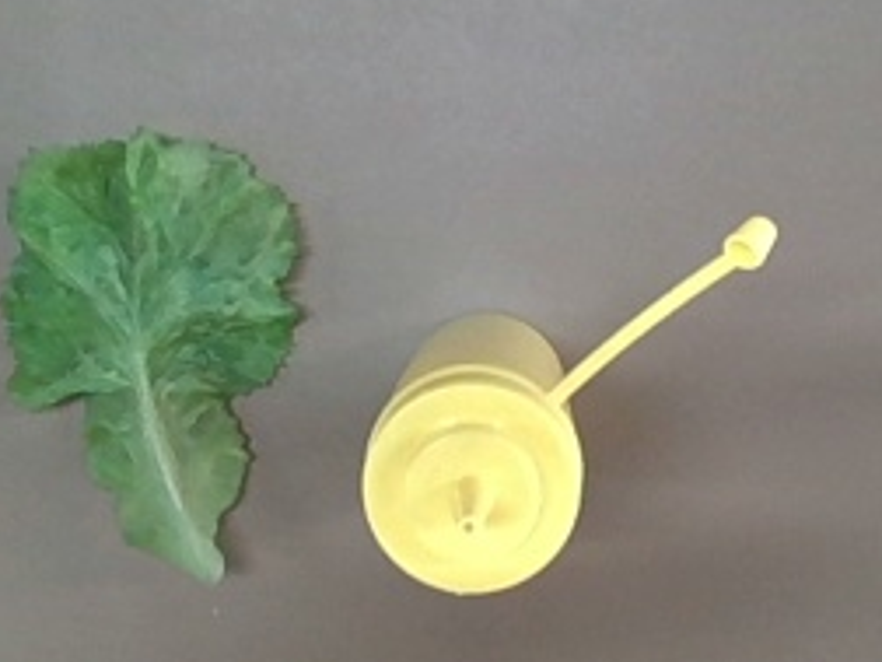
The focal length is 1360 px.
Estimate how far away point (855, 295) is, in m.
0.534
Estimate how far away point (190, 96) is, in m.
0.529
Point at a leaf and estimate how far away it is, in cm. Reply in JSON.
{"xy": [152, 313], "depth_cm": 52.2}
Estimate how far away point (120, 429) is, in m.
0.530
